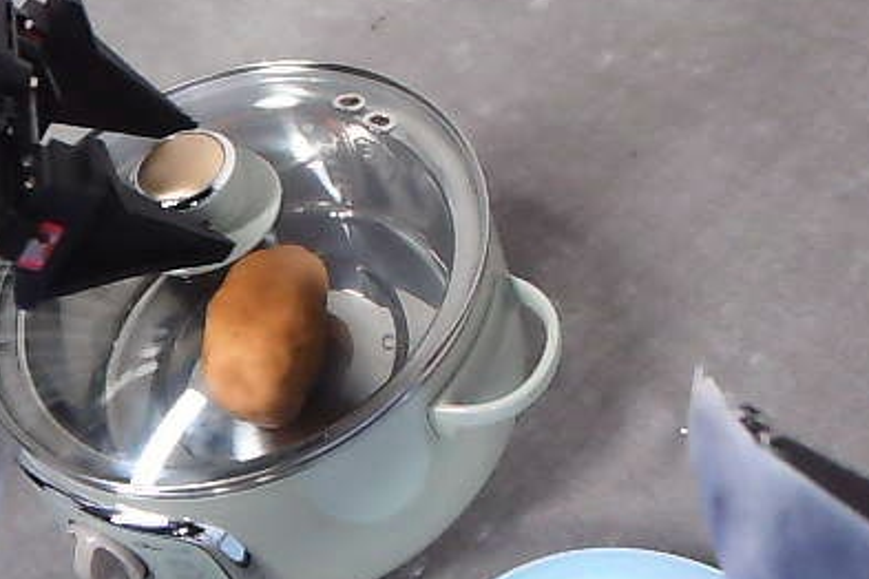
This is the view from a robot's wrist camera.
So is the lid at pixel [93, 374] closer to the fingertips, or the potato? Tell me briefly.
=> That would be the potato.
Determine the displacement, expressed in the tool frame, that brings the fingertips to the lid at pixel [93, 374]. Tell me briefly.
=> It's 13.2 cm left, 18.1 cm down and 33.3 cm forward.
